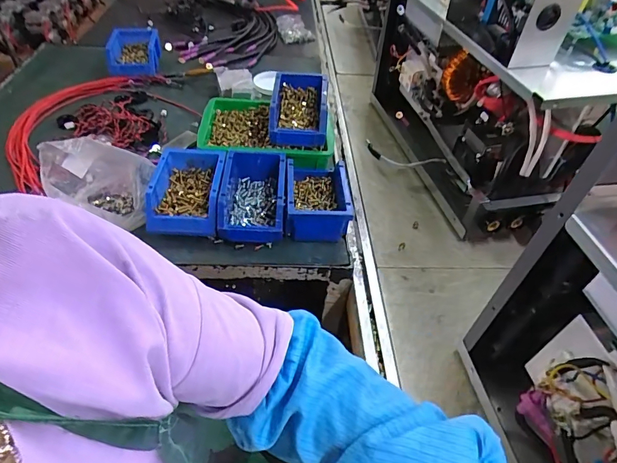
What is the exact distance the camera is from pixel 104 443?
198mm

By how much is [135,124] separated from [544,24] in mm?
691

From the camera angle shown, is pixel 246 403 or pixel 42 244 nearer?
pixel 42 244

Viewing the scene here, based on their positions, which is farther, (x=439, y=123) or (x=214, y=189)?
(x=439, y=123)

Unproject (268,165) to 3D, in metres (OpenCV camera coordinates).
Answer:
(-0.073, -0.120, 0.704)

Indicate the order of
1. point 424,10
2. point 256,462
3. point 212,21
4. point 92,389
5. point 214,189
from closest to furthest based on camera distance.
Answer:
point 92,389
point 256,462
point 214,189
point 424,10
point 212,21

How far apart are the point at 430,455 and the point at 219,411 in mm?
159

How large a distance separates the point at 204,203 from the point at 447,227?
0.439 metres

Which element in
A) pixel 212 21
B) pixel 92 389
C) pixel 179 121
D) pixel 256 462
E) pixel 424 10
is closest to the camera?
pixel 92 389

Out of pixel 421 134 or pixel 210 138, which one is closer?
pixel 210 138

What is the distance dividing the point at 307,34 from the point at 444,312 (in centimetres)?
102.2

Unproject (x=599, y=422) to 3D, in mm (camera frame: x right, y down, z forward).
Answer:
(267, 175, 356)

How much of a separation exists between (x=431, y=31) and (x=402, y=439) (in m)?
0.722

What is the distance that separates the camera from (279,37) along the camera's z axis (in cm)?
126.2

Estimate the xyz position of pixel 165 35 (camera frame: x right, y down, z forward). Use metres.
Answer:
(-0.410, -0.564, 1.112)

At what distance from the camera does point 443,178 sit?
2.670 ft

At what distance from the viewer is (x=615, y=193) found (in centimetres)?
34.6

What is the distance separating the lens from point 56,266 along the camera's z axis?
190 mm

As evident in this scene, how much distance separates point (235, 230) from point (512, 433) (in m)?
0.467

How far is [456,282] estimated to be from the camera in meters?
0.635

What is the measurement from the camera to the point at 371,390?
301 mm

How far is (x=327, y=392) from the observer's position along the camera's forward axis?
0.296 m

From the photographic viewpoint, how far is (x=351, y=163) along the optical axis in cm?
82.8
